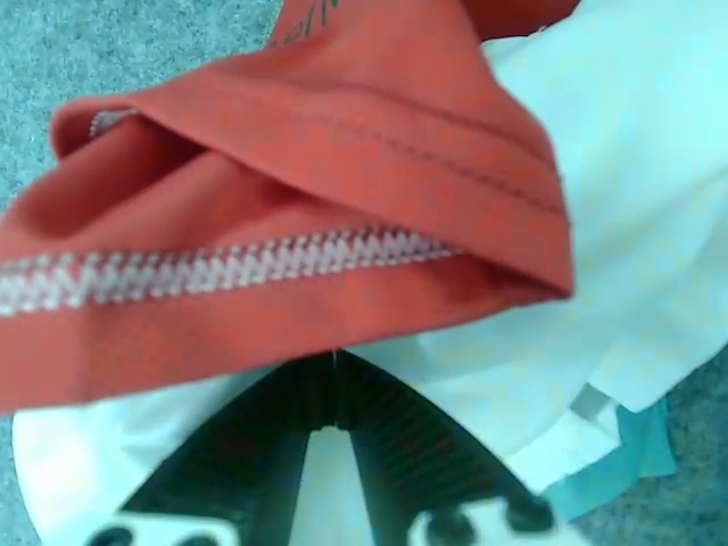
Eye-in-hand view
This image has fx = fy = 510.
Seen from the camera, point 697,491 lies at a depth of 7.9 inches.
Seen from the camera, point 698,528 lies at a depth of 8.0 inches.
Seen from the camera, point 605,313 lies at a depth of 5.1 inches.
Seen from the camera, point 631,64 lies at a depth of 4.5 inches.
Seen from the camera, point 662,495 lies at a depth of 8.0 inches.
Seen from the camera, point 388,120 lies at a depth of 3.0 inches.
